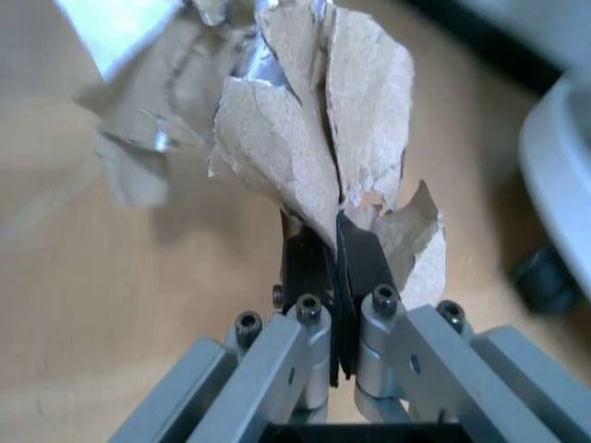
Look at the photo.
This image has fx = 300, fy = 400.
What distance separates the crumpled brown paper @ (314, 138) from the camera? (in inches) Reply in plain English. Seen from the camera, the crumpled brown paper @ (314, 138) lies at a depth of 4.3 in.
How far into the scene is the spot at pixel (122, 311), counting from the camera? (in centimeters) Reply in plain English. The spot at pixel (122, 311) appears at a camera distance of 22.3 cm.
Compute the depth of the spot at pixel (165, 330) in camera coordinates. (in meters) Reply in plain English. The distance from the camera to the spot at pixel (165, 330) is 0.225 m.
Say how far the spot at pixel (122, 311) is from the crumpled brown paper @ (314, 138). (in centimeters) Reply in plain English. The spot at pixel (122, 311) and the crumpled brown paper @ (314, 138) are 19.3 cm apart.
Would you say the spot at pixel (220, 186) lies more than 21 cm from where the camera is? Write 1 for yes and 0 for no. 1
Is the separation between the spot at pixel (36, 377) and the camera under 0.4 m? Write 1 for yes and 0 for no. 1
